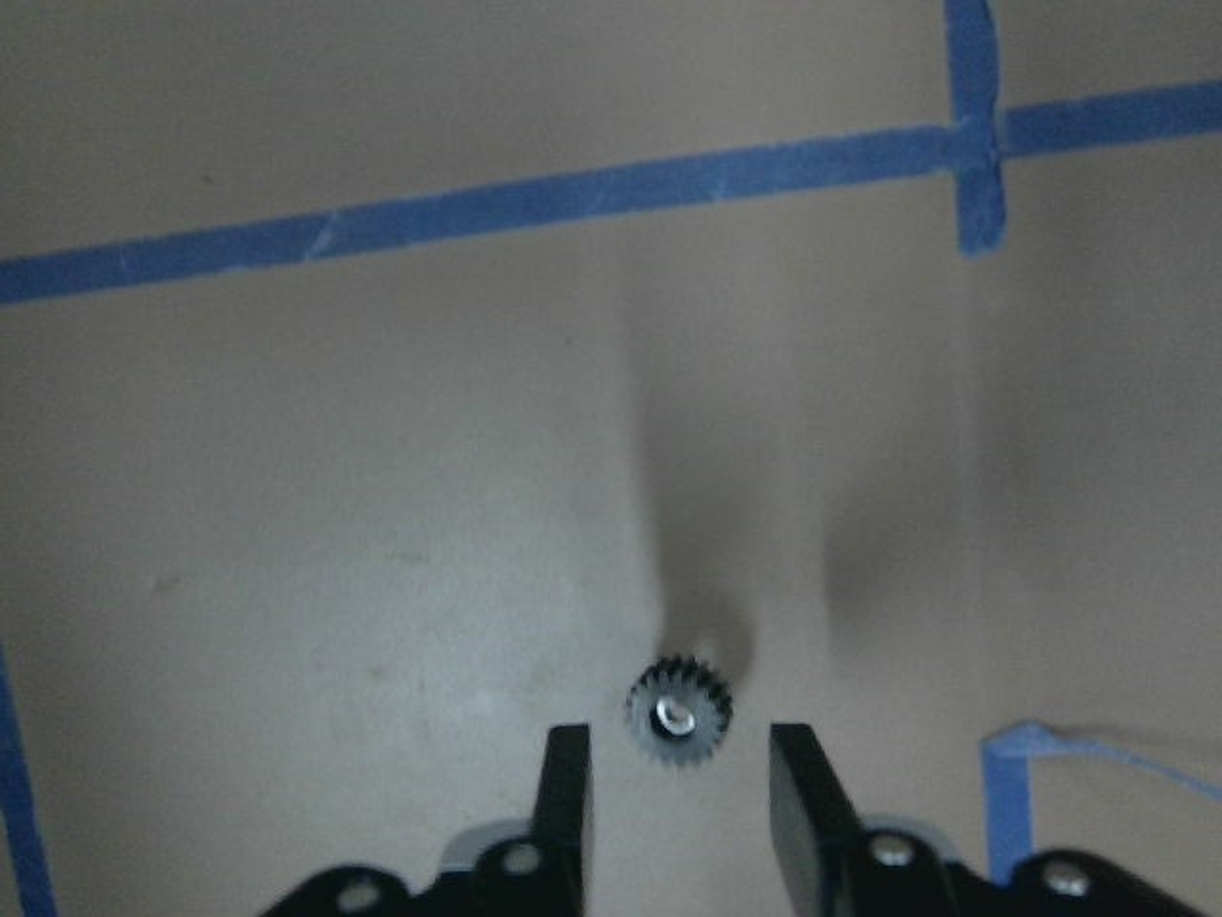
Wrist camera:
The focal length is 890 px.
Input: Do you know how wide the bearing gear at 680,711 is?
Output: 2.2 centimeters
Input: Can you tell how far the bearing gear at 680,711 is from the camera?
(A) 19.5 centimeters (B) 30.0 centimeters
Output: (A) 19.5 centimeters
